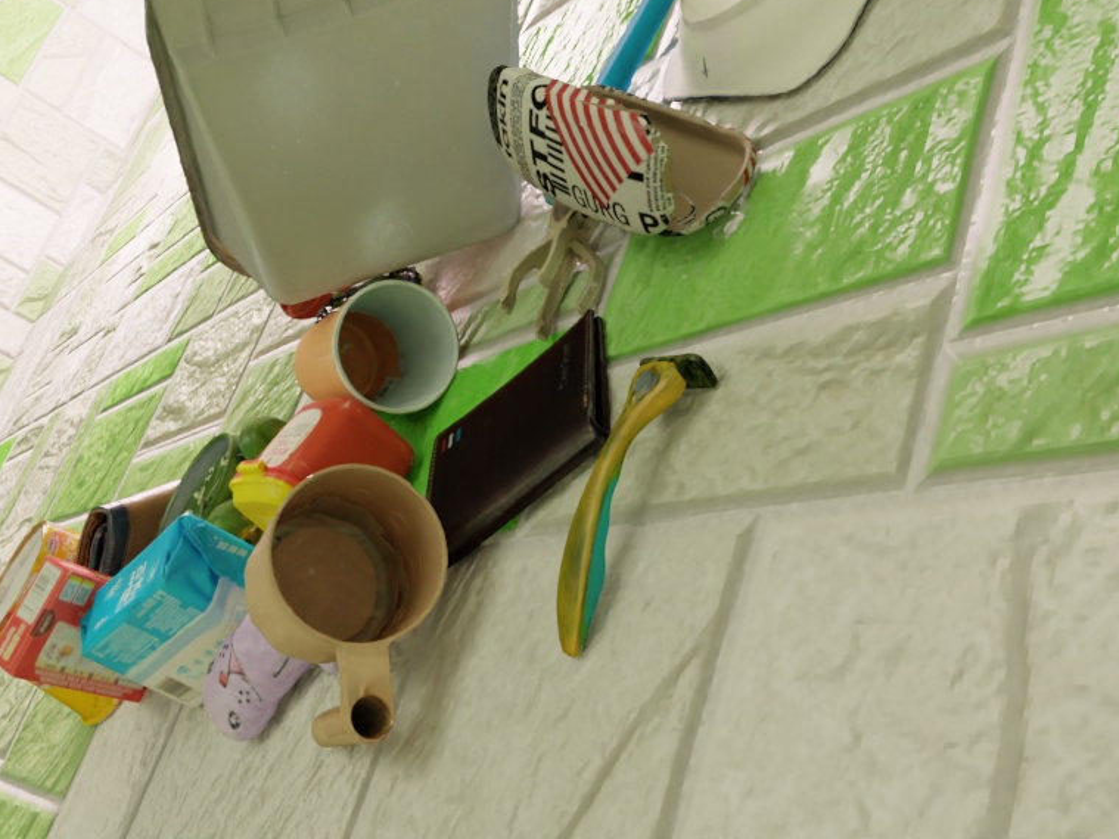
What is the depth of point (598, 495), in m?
0.543
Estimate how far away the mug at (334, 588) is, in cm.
65.3
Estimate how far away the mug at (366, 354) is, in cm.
84.1
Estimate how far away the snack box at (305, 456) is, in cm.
78.2
